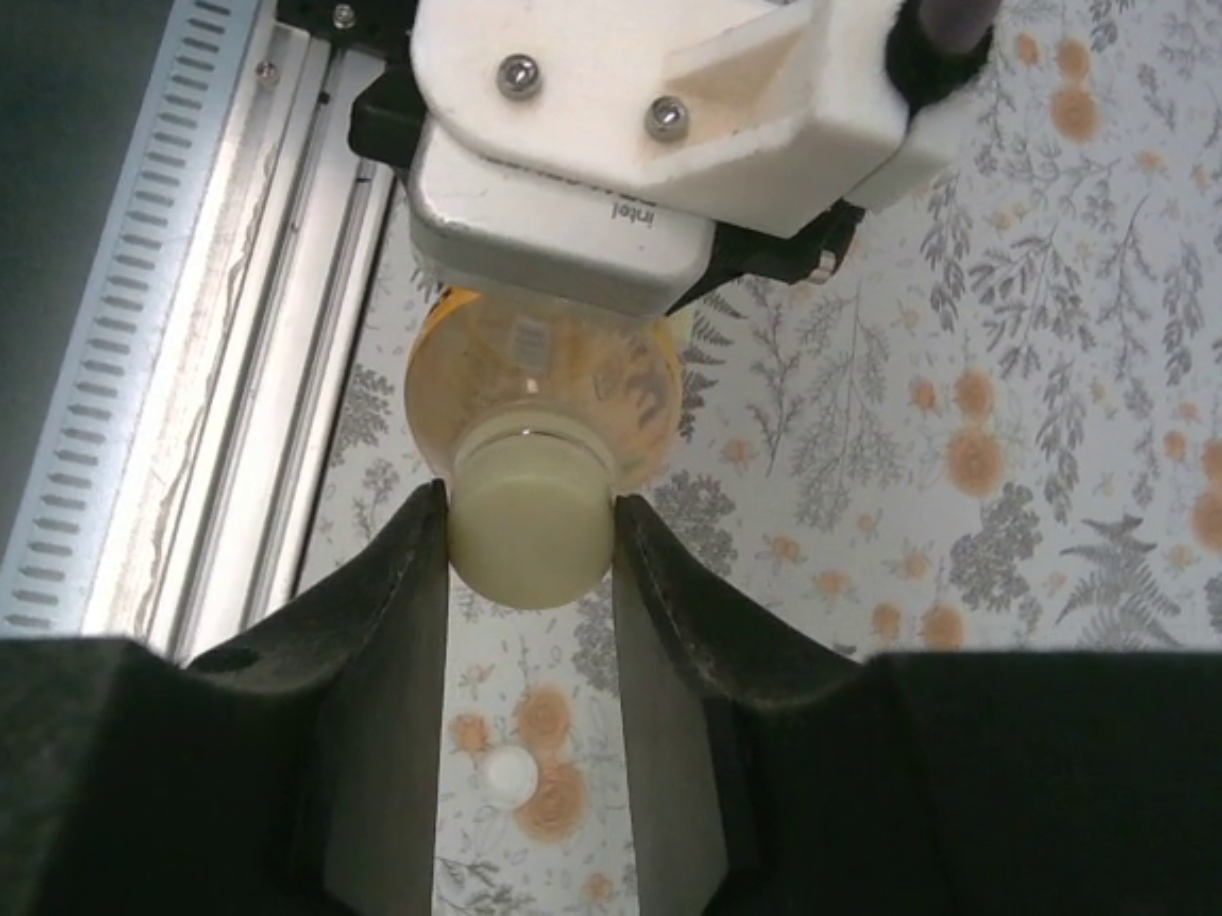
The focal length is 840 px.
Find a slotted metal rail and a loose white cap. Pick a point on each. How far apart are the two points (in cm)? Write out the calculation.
Slotted metal rail: pixel (115, 332), depth ≈ 40.8 cm
Loose white cap: pixel (506, 772), depth ≈ 42.5 cm
Offset in the image plane ≈ 29.4 cm
Depth offset = 42.5 - 40.8 = 1.7 cm
Distance = sqrt(offset in the image plane^2 + depth offset^2) = sqrt(29.4^2 + 1.7^2) = 29.4 cm
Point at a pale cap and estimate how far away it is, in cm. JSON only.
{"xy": [528, 513], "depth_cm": 14.5}
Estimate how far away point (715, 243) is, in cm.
11.6
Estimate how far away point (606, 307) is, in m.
0.125
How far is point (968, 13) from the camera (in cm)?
7.7
